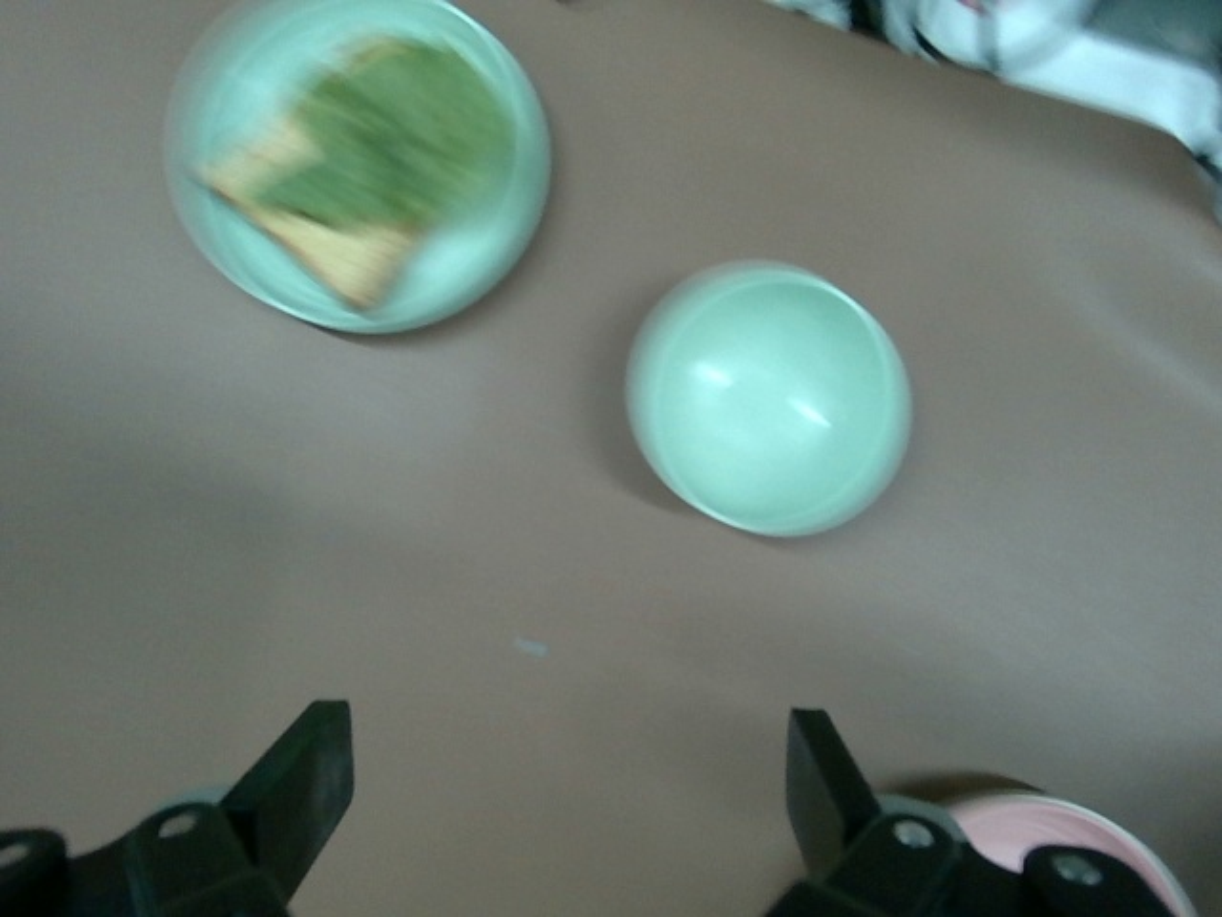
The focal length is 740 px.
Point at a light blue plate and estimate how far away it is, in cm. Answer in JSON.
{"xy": [249, 67], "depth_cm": 42.7}
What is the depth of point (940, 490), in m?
0.430
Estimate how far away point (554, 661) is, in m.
0.425
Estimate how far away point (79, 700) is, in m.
0.422
